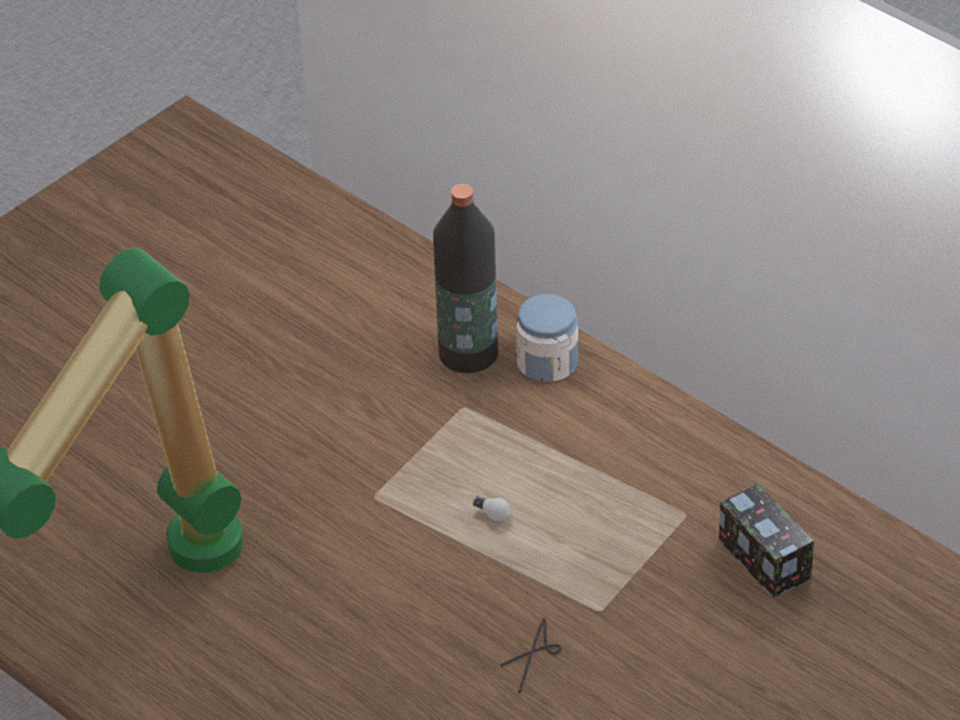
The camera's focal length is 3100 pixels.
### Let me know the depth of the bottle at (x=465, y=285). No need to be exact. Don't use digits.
four hundred forty centimetres

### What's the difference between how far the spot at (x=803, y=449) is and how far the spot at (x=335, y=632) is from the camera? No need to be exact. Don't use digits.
sixty-six centimetres

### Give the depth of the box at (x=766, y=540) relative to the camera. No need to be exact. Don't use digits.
four hundred sixteen centimetres

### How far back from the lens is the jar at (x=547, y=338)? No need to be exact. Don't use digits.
four hundred forty-four centimetres

